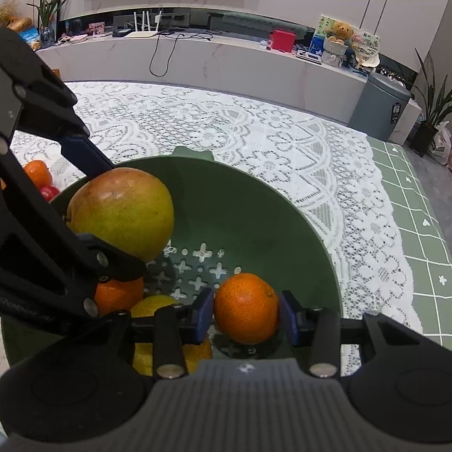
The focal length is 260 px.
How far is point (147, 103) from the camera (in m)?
0.392
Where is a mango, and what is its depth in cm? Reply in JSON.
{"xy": [123, 212], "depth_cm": 12.6}
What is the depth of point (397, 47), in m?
1.140
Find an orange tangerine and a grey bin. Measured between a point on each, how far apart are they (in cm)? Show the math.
Orange tangerine: at (246, 307), depth ≈ 13.8 cm
Grey bin: at (380, 101), depth ≈ 106.7 cm
Offset across the image ≈ 97.8 cm
Depth offset = 106.7 − 13.8 = 92.9 cm
Distance = √(offset across the image² + depth offset²) = √(97.8² + 92.9²) = 134.9 cm
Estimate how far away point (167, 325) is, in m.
0.082
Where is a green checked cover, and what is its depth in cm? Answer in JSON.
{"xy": [425, 236], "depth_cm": 30.7}
